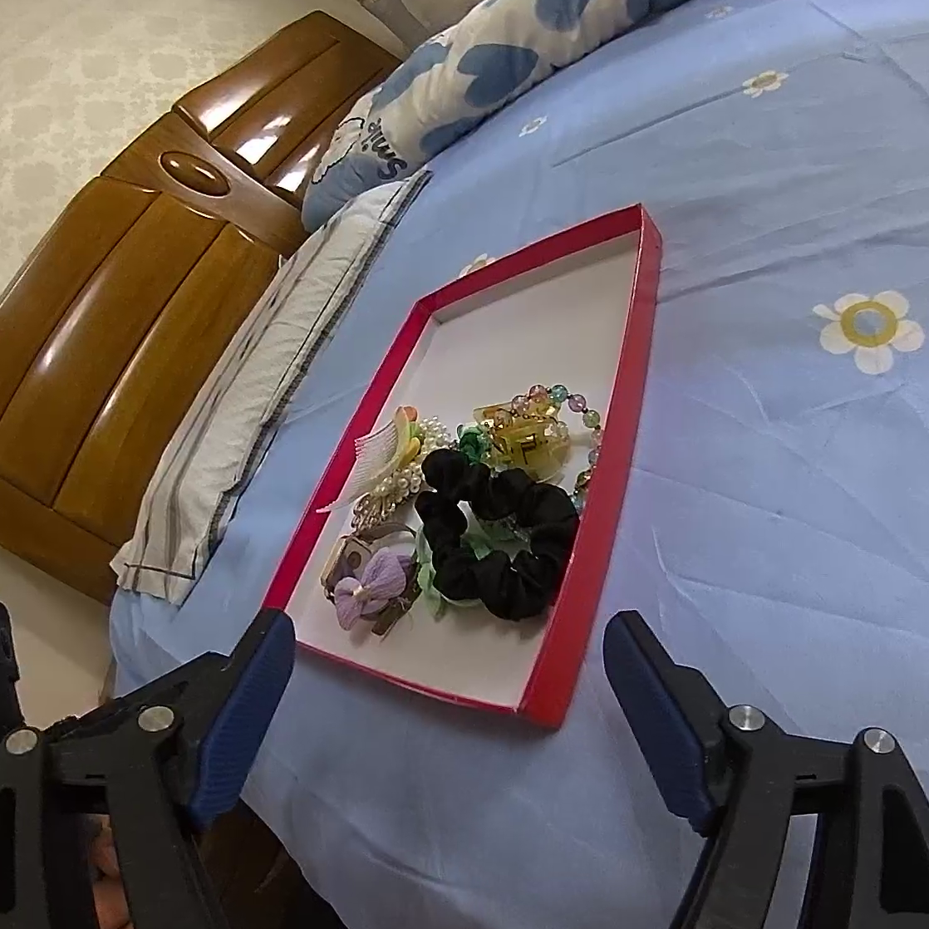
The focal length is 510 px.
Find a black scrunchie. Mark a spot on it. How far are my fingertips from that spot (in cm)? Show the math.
Where the fingertips would meet: pixel (447, 621), depth ~ 12.9 cm
Black scrunchie: pixel (517, 586), depth ~ 18.5 cm
Ahead = object depth - fingertip depth = 18.5 - 12.9 = 5.6 cm
Right of the fingertips ~ 2.6 cm
Down from the fingertips ~ 0.2 cm
Total distance = sqrt(ahead**2 + right**2 + down**2) = sqrt(5.6**2 + 2.6**2 + 0.2**2) = 6.2 cm
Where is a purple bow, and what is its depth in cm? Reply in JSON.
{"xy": [360, 597], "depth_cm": 24.7}
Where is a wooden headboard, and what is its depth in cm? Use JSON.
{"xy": [46, 429], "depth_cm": 72.8}
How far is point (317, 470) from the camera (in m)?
0.433
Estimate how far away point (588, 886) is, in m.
0.115
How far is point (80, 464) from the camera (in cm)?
76.6
